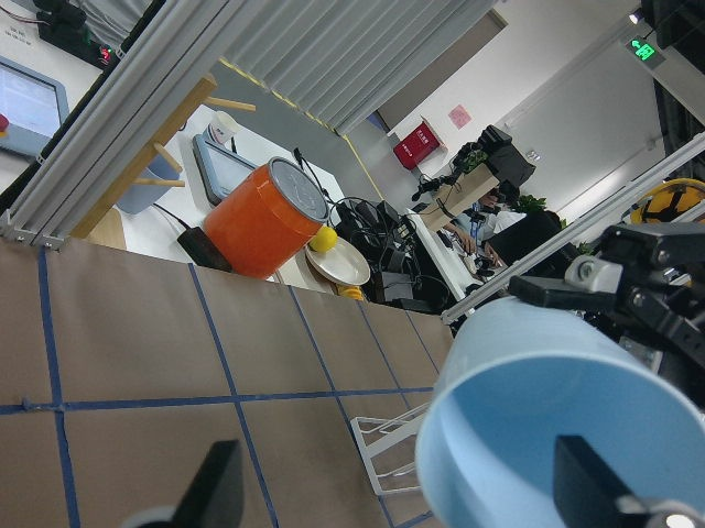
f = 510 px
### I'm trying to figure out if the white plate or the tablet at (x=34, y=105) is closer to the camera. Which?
The tablet

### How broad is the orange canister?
163 mm

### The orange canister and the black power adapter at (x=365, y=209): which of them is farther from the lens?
The black power adapter

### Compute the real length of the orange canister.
239 mm

